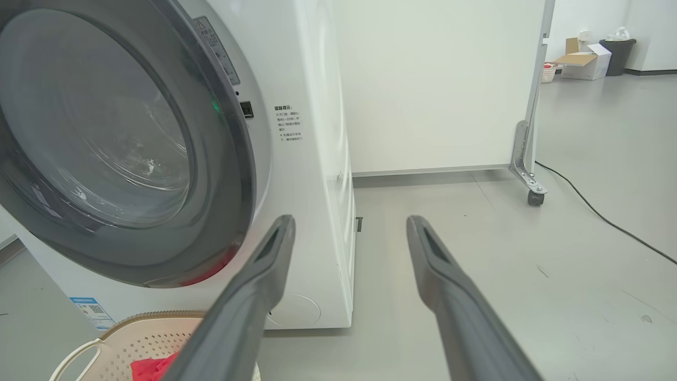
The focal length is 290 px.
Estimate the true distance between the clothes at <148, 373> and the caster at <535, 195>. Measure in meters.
0.973
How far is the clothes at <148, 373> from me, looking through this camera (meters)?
0.397
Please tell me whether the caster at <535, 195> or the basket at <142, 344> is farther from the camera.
caster
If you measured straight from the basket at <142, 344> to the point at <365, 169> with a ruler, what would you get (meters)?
0.751
